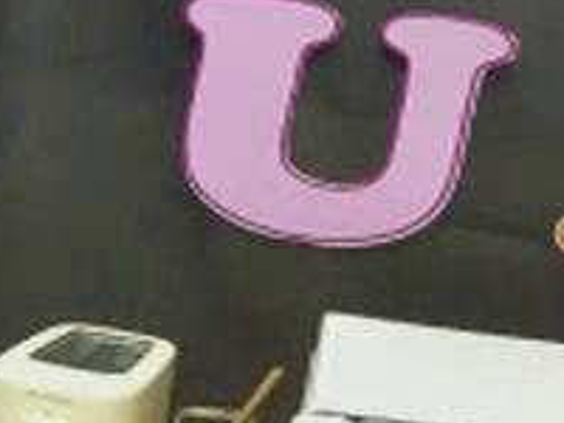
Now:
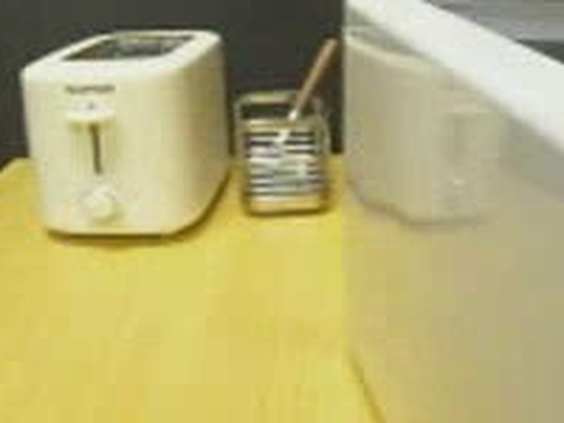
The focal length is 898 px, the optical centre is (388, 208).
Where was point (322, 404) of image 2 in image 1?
out of view
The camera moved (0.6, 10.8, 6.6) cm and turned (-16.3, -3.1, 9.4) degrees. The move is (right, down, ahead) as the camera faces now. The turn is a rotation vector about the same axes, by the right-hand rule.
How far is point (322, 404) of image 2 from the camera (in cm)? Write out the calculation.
Same point in image 1: out of view, so can't triangulate
Depth by eye ≈ 44.3 cm
